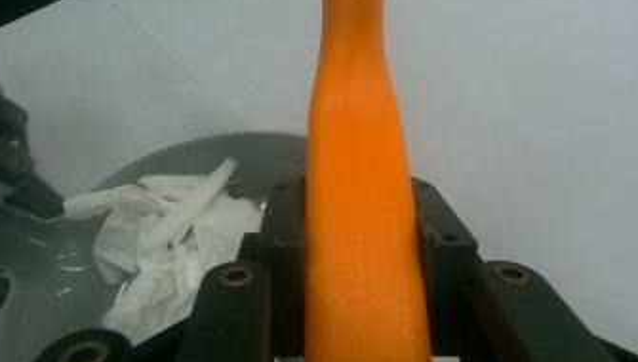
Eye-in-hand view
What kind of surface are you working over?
A plain, pale whitish surface

I'm trying to tell which is farther from the camera, the orange brush handle at (357, 101) or the pan at (31, 288).
Looks like the pan.

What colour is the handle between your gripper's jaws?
Bright orange

Depth reading at pixel (543, 239), in centimetres?
Roughly 18.8 cm.

Give me the depth of pixel (105, 288). Use centimetres.
Around 18.3 cm.

Which is further into the scene, pixel (334, 111) or pixel (568, 71)?
The farther one is pixel (568, 71).

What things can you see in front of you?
An orange handle, a grey dustpan-like container, crumpled white tissue, and black gripper parts

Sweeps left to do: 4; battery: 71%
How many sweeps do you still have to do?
I have 4 sweeps left to do.

